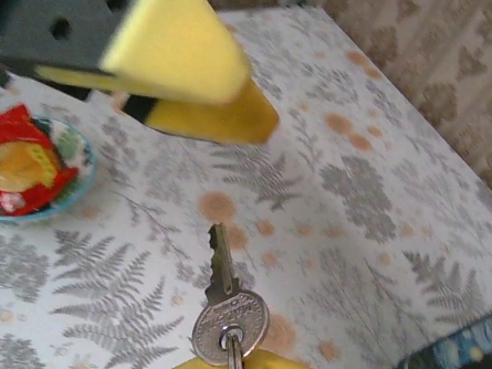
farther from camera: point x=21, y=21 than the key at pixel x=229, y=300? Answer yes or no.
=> yes
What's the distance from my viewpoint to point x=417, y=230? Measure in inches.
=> It's roughly 20.3 in from the lens.
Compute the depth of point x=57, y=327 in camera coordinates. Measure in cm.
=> 34.5 cm, roughly.
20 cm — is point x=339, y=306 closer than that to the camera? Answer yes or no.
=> no
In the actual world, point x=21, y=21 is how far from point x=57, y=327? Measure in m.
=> Estimated: 0.294 m.
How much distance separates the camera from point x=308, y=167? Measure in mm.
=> 538 mm.
